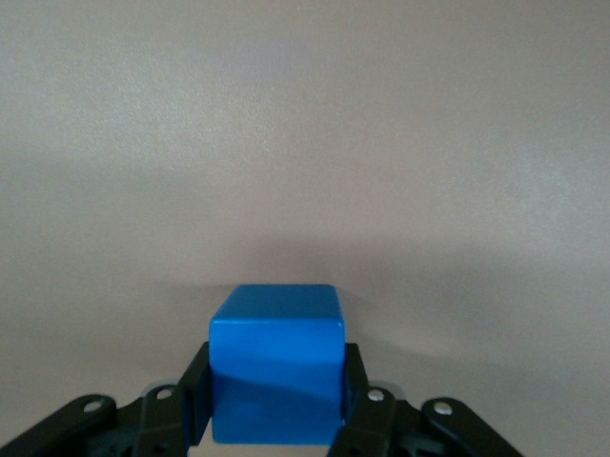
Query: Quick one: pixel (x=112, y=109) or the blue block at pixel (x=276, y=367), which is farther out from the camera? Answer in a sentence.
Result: In this photo, of the blue block at pixel (x=276, y=367) and pixel (x=112, y=109), the more distant one is pixel (x=112, y=109).
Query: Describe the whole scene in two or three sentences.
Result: A black gripper reaches in from the bottom of the view with a smooth blue block between its fingers. Behind it is a plain, greyish-beige surface with soft shadows and nothing else on it.
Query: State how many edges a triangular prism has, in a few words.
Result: Nine edges
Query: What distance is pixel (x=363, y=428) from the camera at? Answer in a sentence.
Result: In this image, the depth of pixel (x=363, y=428) is roughly 0.095 m.
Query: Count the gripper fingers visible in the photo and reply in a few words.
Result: Two gripper fingers
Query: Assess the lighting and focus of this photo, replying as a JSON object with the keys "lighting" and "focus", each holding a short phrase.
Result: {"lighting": "dim and soft, with faint shadows", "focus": "reasonably sharp on the gripper and what it holds"}
